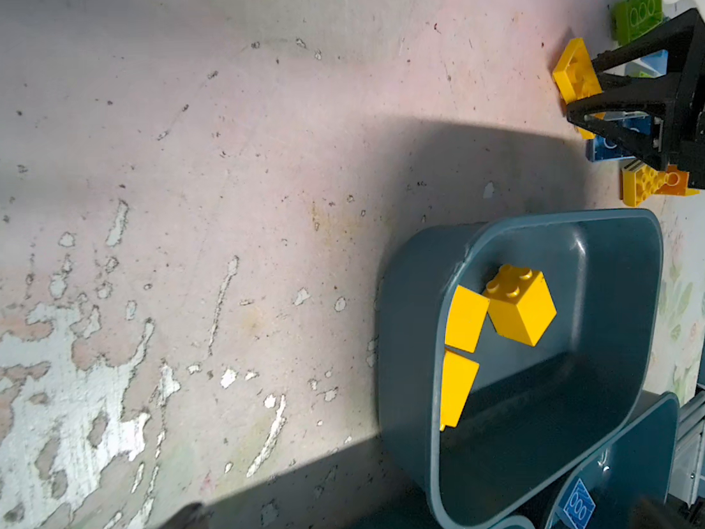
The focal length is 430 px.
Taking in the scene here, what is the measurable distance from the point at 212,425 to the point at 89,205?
10.3 centimetres

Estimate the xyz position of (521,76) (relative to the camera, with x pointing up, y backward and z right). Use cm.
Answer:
(12.1, -28.2, 11.7)

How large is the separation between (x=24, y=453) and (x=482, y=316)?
211 millimetres

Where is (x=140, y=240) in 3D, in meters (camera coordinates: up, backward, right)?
(0.009, -0.185, -0.081)

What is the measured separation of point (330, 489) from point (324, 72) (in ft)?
0.701

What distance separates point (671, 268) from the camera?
49.1 cm

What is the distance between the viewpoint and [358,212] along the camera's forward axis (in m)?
0.233

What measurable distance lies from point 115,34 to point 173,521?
0.627ft

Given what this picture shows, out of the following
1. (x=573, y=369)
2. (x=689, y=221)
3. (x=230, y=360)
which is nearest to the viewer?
(x=230, y=360)

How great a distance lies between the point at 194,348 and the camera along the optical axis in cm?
20.3

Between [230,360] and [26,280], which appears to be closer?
[26,280]

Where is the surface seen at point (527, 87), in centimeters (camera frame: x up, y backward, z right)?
(11.6, -28.8, 12.5)

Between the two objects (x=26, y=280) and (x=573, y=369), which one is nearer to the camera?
(x=26, y=280)

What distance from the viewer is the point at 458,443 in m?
0.294

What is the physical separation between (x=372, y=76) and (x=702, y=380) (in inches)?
31.62

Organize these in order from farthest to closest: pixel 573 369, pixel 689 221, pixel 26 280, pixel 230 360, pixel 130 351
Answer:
pixel 689 221 → pixel 573 369 → pixel 230 360 → pixel 130 351 → pixel 26 280

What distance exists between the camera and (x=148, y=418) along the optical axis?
0.198 m

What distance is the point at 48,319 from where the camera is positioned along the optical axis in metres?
0.175

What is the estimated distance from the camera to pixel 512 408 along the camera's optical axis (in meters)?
0.327

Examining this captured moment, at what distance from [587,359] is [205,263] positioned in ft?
1.054

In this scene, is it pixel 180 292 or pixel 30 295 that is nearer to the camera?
pixel 30 295

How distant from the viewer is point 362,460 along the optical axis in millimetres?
265

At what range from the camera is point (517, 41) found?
10.81 inches
